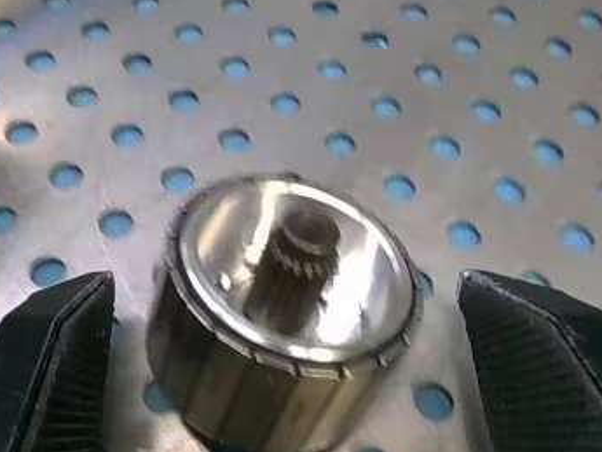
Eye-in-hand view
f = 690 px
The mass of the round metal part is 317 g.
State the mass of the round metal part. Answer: 317 g
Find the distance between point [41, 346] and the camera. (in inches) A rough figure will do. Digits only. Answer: 3
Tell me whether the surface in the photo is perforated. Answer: Yes, it is.
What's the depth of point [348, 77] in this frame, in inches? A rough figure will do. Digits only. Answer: 6
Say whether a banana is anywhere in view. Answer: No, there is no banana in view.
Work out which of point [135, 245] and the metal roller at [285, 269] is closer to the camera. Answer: metal roller at [285, 269]
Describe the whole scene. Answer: A shiny, round metal part with a hollow top and a toothed post in its middle sits on a grey metal surface full of round holes that look blue. Two dark gripper fingers show at the left and right edges, on either side of the part.
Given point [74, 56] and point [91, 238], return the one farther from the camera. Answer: point [74, 56]
